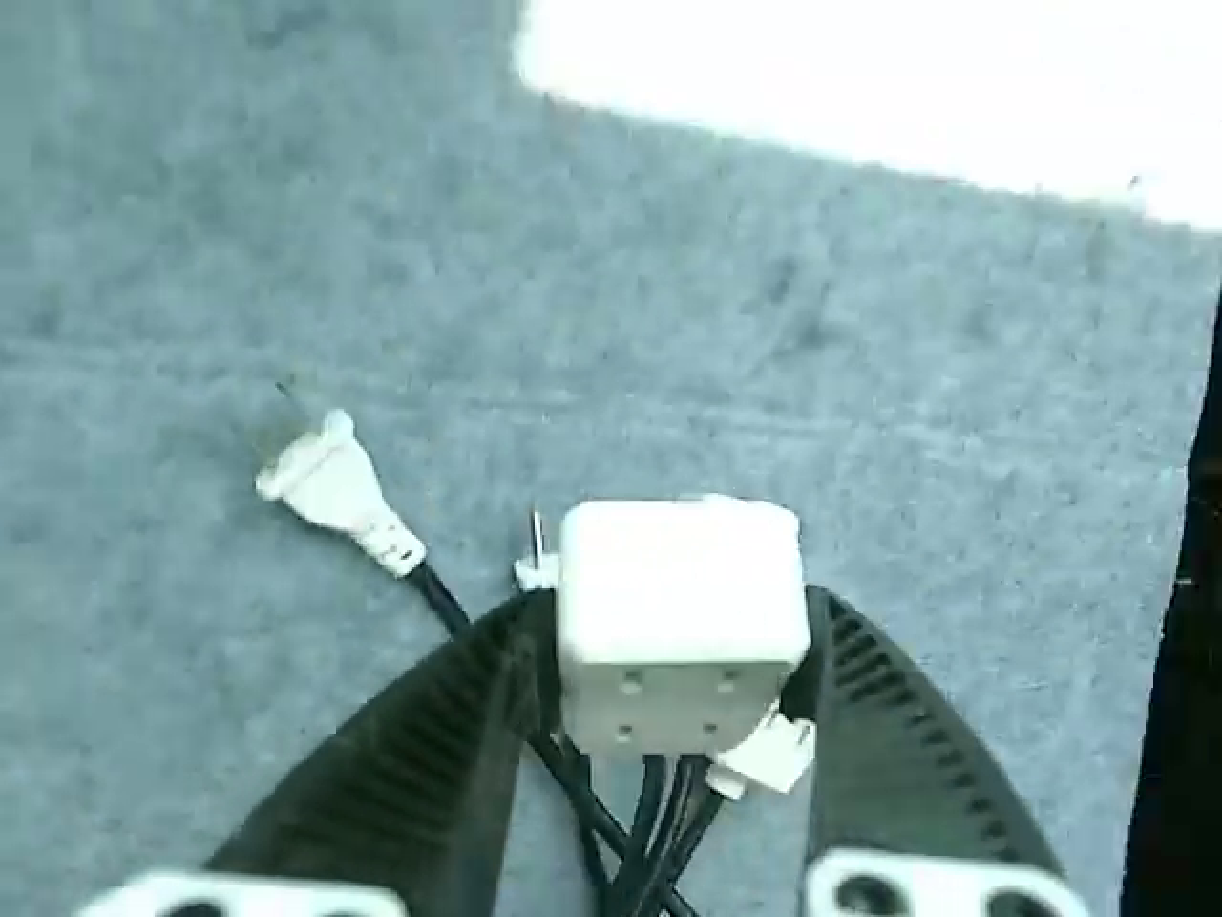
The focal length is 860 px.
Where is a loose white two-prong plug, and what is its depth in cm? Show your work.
Position in the image: (329, 490)
Edges: (294, 442), (402, 578)
Span in pixels = sqrt((402 - 294)^2 + (578 - 442)^2) = 174 px
True span: about 4.0 cm
Depth = focal length * true span / span in pixels = 860 * 4.0 / 174 = 19.8 cm
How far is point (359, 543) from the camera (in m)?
0.205
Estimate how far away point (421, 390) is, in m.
0.206
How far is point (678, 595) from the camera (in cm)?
11.4
